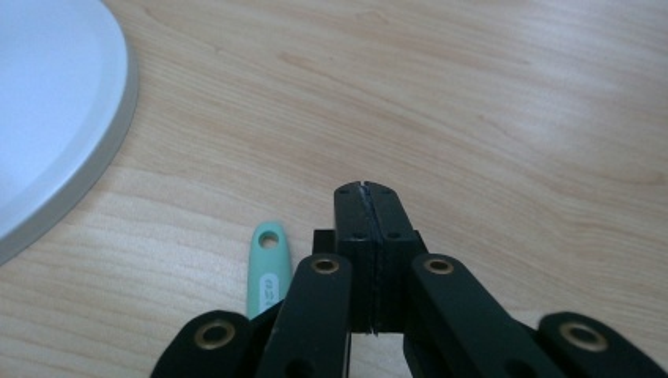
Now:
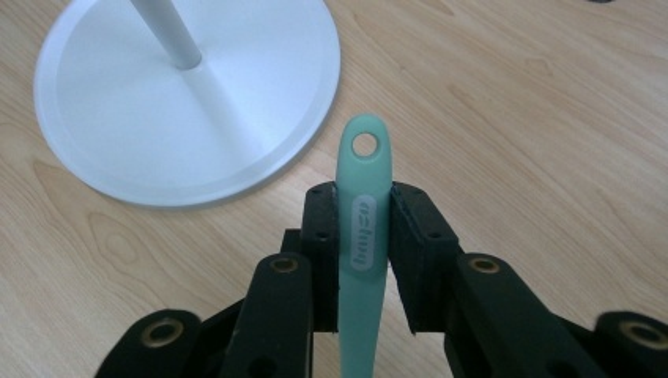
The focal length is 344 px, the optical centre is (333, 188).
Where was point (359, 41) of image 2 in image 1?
[158, 34]
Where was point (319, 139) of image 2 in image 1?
[118, 153]
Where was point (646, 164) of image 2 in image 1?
[512, 80]
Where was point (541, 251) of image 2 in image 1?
[448, 200]
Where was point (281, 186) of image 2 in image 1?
[63, 232]
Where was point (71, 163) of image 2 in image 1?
out of view
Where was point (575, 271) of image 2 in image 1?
[496, 210]
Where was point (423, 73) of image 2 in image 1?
[245, 49]
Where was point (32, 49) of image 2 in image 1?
out of view
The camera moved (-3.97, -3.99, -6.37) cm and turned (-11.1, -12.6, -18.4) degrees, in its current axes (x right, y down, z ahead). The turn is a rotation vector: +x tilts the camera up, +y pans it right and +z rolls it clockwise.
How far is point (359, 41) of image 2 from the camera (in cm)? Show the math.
Same point in image 1: (158, 34)
Lens distortion: small
Corrected for the turn = (158, 34) rotated by (11.1, 12.6, 18.4) degrees = (298, -79)
Parallax in y = -79 − 41 = -120 px
Pixels from centre = -79 − 188 = -267 px
Depth = (focal length × move down − pixels from centre × move ahead) / parallax = (344 × (-3.99) − (-267) × (-6.37)) / (-120) = (-1372.56 − 1700.79) / (-120) = -3073.35 / (-120) = 25.6 cm
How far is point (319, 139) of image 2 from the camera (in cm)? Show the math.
Same point in image 1: (118, 153)
Lens distortion: small
Corrected for the turn = (118, 153) rotated by (11.1, 12.6, 18.4) degrees = (233, 39)
Parallax in y = 39 − 139 = -100 px
Pixels from centre = 39 − 188 = -149 px
Depth = (focal length × move down − pixels from centre × move ahead) / parallax = (344 × (-3.99) − (-149) × (-6.37)) / (-100) = (-1372.56 − 949.13) / (-100) = -2321.69 / (-100) = 23.2 cm
